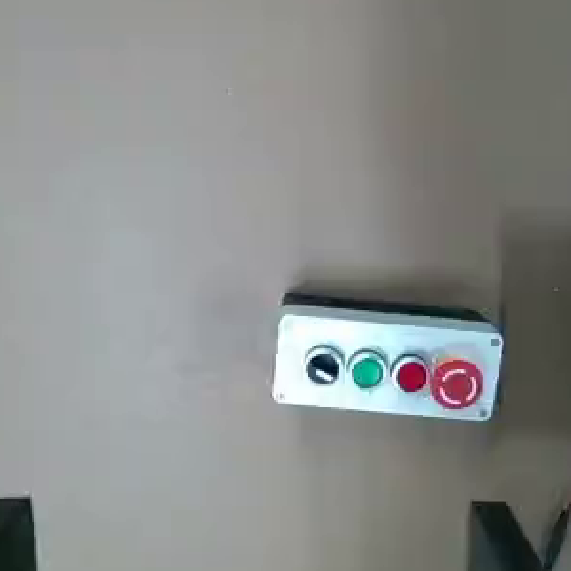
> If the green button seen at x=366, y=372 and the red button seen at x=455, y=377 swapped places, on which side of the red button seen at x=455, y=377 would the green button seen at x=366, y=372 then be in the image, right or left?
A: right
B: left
A
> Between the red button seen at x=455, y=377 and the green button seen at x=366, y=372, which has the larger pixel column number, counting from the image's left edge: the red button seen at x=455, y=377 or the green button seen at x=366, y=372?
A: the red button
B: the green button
A
